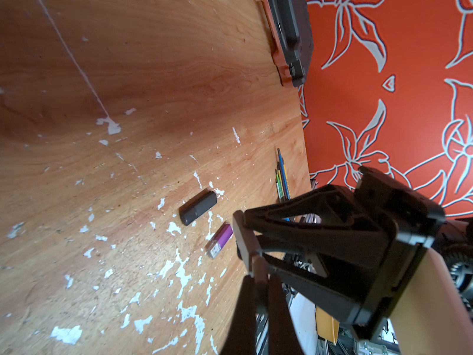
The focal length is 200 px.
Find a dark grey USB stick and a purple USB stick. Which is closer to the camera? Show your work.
Dark grey USB stick: at (198, 206), depth ≈ 23.2 cm
Purple USB stick: at (220, 240), depth ≈ 26.6 cm
Comparison: 23.2 < 26.6
Answer: dark grey USB stick
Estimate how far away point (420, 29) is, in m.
0.52
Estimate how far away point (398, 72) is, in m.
0.57
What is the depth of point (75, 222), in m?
0.14
